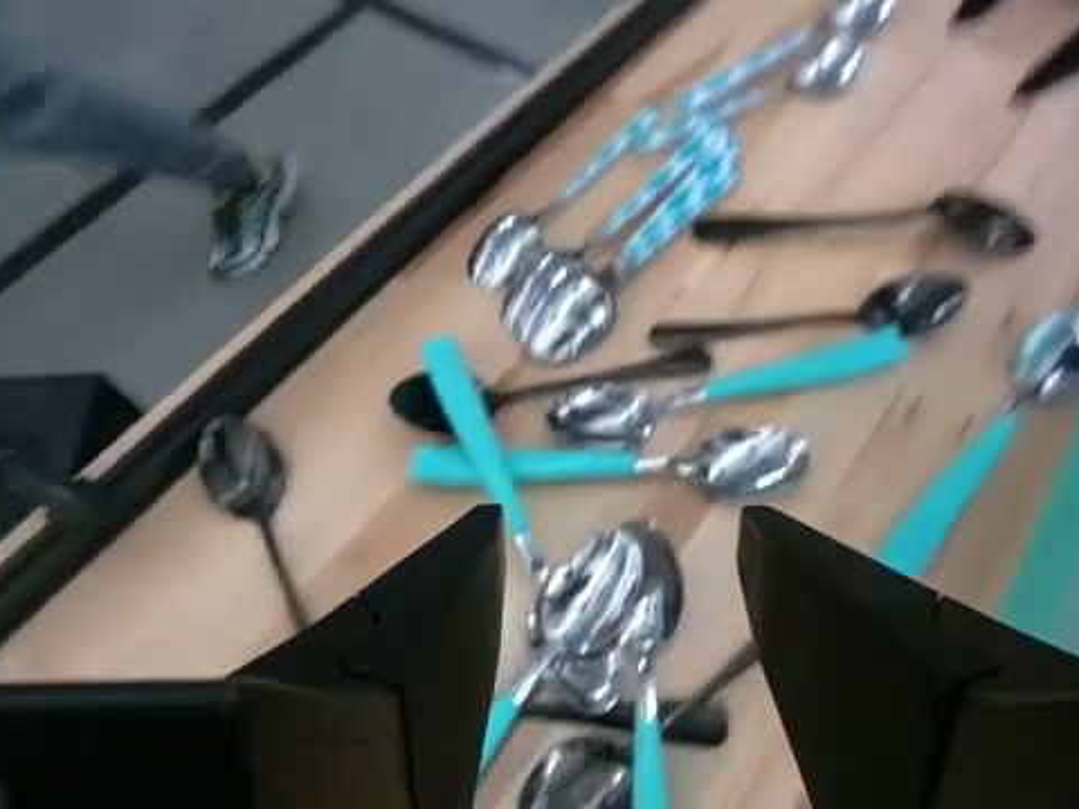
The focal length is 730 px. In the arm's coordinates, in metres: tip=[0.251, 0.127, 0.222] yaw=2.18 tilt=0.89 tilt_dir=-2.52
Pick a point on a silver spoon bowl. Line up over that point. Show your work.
Silver spoon bowl: at (603, 589)
Spot straight below the gripper: (593, 739)
Error right in the image ≈ 0.005 m
Error up in the image ≈ 0.062 m
Image right, in the arm's axes = (cos(yaw), sin(yaw)) = (cos(2.18), sin(2.18)) = (-0.572, 0.820)
Image up, in the arm's axes = (-sin(yaw), cos(yaw)) = (-0.820, -0.572)
Move = error right × image right + error up × image up = 0.005 × (-0.572, 0.820) + 0.062 × (-0.820, -0.572) = (-0.054, -0.031) m
Goal = tip + move = (0.251, 0.127) + (-0.054, -0.031) = (0.197, 0.096) m
Length of the move = √((-0.054)² + (-0.031)²) = 0.062 m
Lined up already (within 0.02 m)? 0.062 ≥ 0.02, so no
